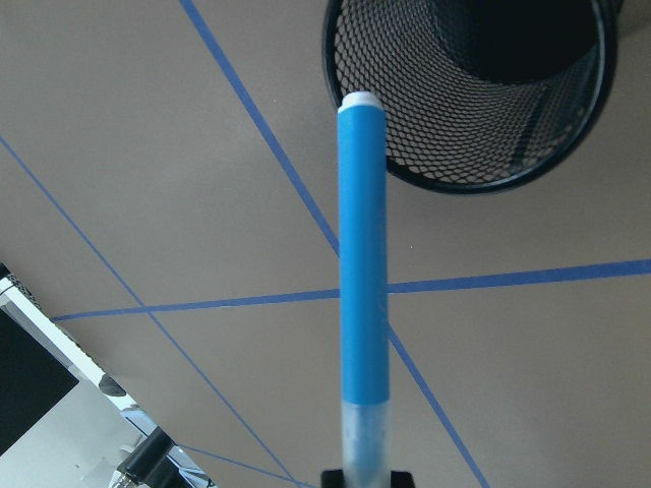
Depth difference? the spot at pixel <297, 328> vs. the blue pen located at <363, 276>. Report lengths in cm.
34.9 cm.
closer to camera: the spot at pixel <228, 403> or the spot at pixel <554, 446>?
The spot at pixel <554, 446>.
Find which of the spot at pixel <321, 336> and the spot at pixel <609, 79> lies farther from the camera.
The spot at pixel <321, 336>.
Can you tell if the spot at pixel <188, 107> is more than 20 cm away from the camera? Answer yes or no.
Yes.
